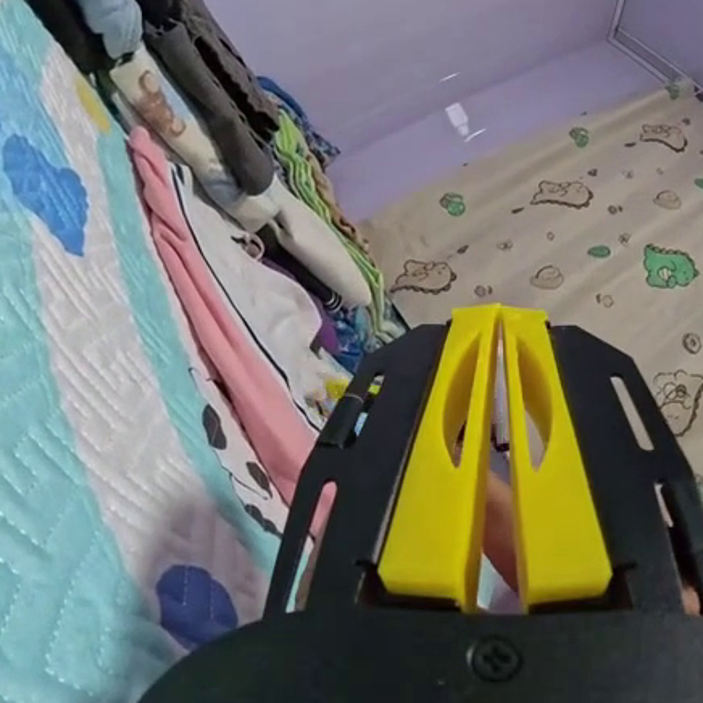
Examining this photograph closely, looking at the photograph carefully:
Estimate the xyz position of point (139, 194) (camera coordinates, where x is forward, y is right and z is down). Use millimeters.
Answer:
(564, -288, -191)

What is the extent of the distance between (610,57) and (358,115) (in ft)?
5.237

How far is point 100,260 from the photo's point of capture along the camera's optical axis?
1.264 feet

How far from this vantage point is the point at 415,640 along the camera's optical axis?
0.054 metres

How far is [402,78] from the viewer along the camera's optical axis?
203.2 cm

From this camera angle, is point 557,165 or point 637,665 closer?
point 637,665

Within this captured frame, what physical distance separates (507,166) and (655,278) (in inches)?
35.52

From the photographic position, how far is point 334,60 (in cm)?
184.2

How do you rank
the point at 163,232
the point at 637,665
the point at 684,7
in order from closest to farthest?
the point at 637,665
the point at 163,232
the point at 684,7

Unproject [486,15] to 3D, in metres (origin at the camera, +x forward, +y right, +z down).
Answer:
(1.832, 0.554, -1.676)

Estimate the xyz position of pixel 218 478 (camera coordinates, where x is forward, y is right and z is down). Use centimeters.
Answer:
(35.8, -10.8, 9.7)

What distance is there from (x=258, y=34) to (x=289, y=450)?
181.0cm

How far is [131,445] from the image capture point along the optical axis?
283mm

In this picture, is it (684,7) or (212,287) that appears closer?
(212,287)

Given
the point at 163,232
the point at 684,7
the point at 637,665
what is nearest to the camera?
the point at 637,665

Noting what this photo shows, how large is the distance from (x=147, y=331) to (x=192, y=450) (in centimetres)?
12.1

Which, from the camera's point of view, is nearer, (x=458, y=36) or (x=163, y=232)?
(x=163, y=232)

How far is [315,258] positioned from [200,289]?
1.808 feet

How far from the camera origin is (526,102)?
2.151 meters

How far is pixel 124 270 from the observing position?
0.426 m

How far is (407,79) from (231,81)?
1.706 m

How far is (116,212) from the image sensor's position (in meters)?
0.471

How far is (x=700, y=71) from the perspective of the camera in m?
1.682
